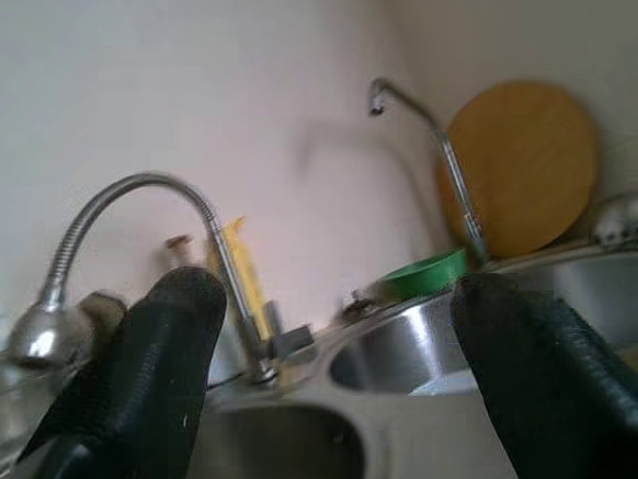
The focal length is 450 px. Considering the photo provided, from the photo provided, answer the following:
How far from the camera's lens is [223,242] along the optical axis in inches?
19.77

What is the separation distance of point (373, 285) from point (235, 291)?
0.291 metres

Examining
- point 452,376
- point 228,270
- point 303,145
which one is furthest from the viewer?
point 303,145

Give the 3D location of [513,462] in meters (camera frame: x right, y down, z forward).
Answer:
(0.035, 0.040, 0.080)

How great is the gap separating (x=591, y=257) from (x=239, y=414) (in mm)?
464

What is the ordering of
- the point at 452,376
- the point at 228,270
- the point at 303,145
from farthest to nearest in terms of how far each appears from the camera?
the point at 303,145 > the point at 452,376 > the point at 228,270

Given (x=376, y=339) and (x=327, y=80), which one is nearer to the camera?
(x=376, y=339)

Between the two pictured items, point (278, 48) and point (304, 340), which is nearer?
point (304, 340)

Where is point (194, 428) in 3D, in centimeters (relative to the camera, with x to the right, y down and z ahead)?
(-2.3, 3.5, 8.3)

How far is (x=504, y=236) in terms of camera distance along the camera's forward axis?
0.765m

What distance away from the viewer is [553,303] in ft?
0.247

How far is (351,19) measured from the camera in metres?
0.844

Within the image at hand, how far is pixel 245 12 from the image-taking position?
0.763 meters

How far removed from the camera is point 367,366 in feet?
1.771

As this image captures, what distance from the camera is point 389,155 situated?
0.814 meters

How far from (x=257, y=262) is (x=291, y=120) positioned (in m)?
0.266

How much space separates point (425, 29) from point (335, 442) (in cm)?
76.5

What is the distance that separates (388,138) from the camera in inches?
32.37

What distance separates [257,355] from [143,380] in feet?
1.485

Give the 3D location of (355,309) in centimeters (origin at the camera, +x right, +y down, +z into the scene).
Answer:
(5.5, 10.5, 67.0)

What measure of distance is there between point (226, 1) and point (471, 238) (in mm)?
586

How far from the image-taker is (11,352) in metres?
0.295

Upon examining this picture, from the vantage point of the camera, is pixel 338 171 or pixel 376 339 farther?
pixel 338 171
